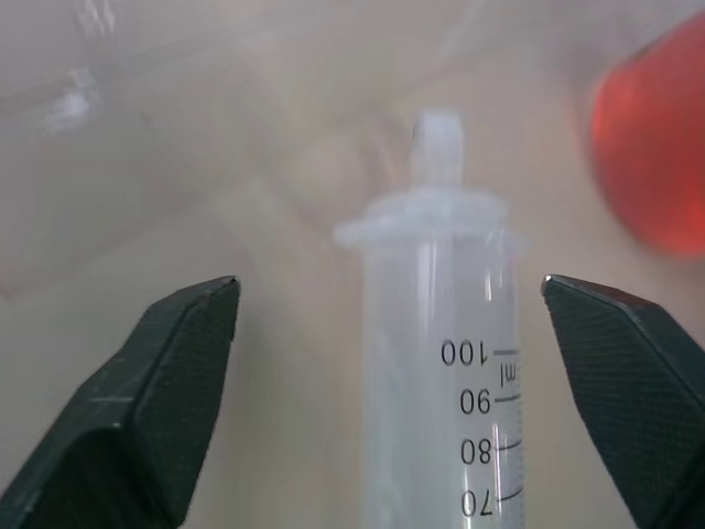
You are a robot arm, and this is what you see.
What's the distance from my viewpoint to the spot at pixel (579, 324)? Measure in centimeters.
I'd estimate 8.4 cm.
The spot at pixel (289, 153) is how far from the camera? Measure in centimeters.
Somewhere near 11.8 cm.
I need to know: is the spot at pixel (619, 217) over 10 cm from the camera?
Yep
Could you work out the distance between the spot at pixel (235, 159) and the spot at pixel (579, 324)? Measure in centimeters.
It's about 8.9 cm.
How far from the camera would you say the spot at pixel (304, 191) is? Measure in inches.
It's roughly 4.6 in from the lens.
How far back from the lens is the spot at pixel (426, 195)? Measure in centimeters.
The camera is 11.0 cm from the spot at pixel (426, 195).
